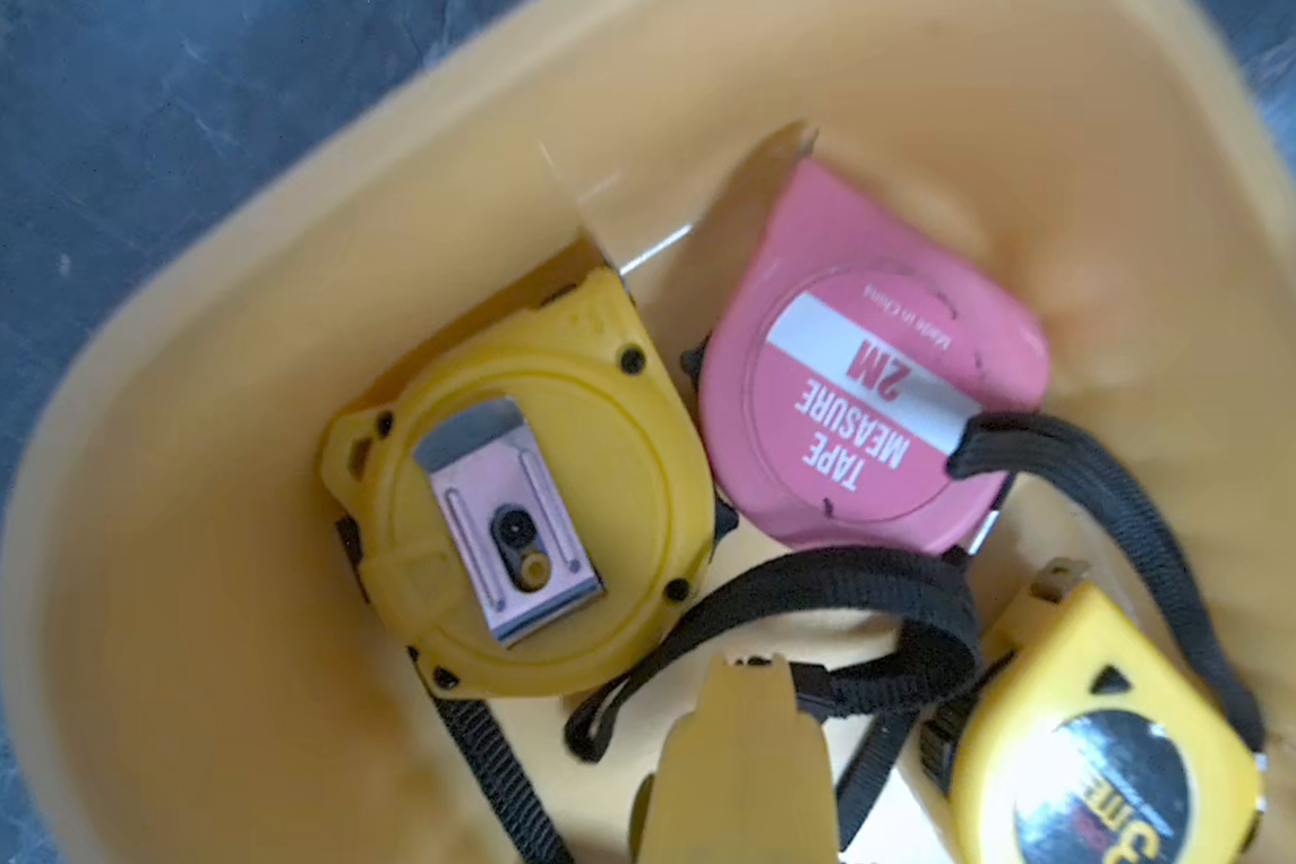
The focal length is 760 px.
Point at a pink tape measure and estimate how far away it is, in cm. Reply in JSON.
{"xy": [868, 343], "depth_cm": 13.1}
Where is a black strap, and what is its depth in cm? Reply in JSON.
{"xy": [1011, 442], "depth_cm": 13.2}
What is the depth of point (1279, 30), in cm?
15.4
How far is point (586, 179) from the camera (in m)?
0.114
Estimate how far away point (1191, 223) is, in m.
0.107
